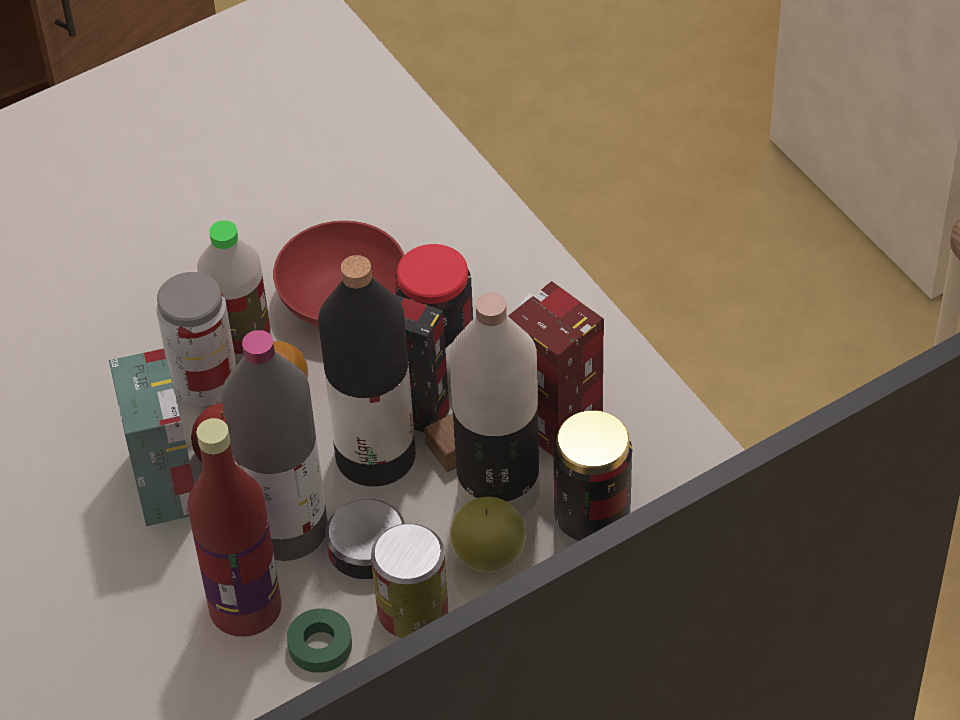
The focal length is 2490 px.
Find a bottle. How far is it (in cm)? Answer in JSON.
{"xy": [367, 378], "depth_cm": 254.2}
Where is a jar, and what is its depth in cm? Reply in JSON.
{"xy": [195, 337], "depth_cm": 266.4}
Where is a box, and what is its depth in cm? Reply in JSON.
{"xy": [563, 357], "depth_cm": 257.1}
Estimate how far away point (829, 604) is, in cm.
234.4
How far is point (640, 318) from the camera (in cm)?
391.4
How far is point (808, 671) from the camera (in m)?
2.422
